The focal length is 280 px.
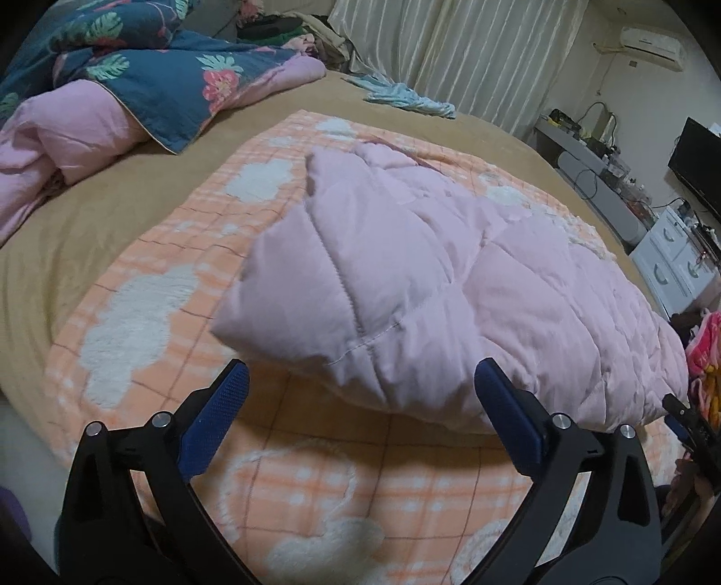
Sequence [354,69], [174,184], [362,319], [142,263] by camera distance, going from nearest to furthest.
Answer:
[362,319] → [142,263] → [174,184] → [354,69]

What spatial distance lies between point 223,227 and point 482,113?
287.3cm

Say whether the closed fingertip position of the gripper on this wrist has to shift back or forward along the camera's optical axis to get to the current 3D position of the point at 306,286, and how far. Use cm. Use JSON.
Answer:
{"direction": "back", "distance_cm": 1.9}

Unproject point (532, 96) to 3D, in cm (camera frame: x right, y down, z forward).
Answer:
(172.4, -190.8, 188.5)

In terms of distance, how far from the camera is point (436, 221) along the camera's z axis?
18.7 centimetres

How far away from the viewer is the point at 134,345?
0.16 m

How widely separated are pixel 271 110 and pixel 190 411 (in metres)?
0.77

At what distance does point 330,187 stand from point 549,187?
101.6cm

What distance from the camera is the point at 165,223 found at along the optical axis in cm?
27.0

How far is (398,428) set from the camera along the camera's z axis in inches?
7.23

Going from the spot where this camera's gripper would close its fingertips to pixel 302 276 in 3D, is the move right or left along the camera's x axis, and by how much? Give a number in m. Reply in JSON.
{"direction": "left", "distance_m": 0.024}

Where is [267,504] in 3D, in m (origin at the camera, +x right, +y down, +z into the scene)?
(-0.060, 0.141, 0.131)

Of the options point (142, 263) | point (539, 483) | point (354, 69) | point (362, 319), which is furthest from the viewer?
point (354, 69)

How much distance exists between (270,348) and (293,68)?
1182 mm

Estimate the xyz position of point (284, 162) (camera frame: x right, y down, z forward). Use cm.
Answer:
(-12.7, -20.7, 41.9)

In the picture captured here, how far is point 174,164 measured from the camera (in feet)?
1.20

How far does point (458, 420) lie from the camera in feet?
0.43

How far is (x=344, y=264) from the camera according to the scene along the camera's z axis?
0.12 metres

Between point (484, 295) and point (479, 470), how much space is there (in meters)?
0.14

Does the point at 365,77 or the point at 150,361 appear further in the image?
the point at 365,77

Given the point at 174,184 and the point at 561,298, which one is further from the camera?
the point at 174,184

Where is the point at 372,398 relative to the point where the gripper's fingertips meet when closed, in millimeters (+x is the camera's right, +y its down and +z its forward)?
(6, 16, -11)

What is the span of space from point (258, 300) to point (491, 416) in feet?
0.34

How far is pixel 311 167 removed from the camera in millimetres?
146

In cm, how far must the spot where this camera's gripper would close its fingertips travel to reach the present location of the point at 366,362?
1.7

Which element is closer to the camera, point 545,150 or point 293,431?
point 293,431

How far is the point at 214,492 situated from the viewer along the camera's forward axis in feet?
0.39
